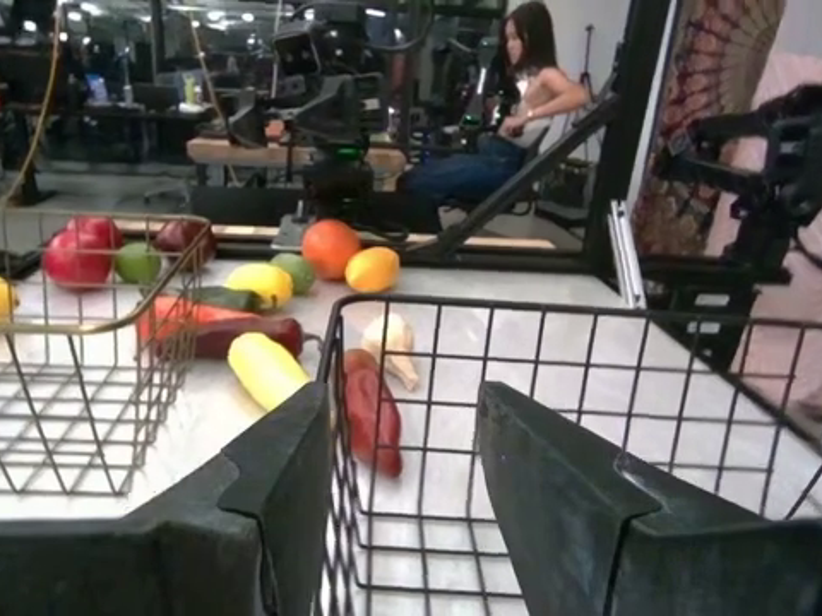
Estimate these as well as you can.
- you're the gripper. is the red pepper at (372, 413) less than 19 cm from your fingertips?
- Nope
